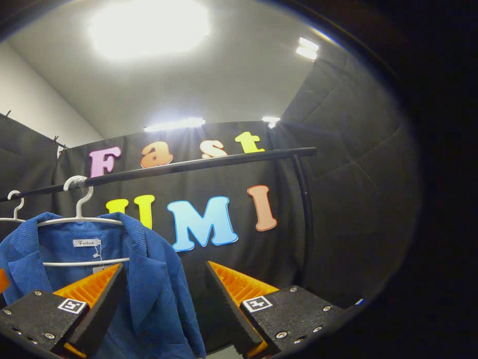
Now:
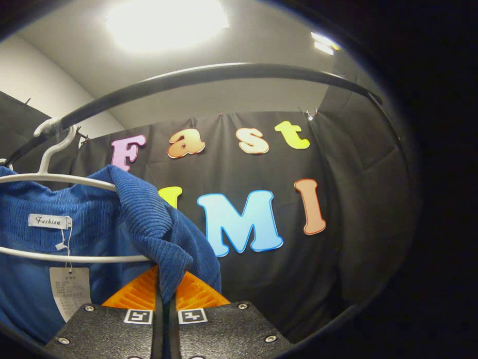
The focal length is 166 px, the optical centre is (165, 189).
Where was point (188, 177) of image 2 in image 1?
[158, 186]
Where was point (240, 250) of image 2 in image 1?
[203, 244]
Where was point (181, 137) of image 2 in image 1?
[152, 149]
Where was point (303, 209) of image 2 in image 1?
[255, 211]
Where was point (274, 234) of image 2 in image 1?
[230, 231]
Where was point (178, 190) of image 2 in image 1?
[151, 197]
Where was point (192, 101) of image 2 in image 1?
[162, 105]
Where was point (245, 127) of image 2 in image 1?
[209, 139]
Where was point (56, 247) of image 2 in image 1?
[93, 256]
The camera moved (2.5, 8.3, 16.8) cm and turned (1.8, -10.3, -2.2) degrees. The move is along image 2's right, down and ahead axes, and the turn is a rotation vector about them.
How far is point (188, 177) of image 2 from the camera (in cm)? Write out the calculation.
In image 1: (158, 186)
Lens distortion: small
With the camera's turn undone = (158, 186) rotated by (-1.8, 10.3, 2.2) degrees = (188, 192)
Parallax in y = 192 - 177 = 15 px
Pixels from centre = 192 - 189 = 3 px
Depth = (focal length × move down - pixels from centre × move ahead) / parallax = (166 × 8.3 - 3 × 16.8) / 15 = (1377.8 - 50.4) / 15 = 1327.4 / 15 = 88.5 cm
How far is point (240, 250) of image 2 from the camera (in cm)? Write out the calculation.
In image 1: (203, 244)
Lens distortion: too large to triangulate
Depth by eye ≈ 59.4 cm
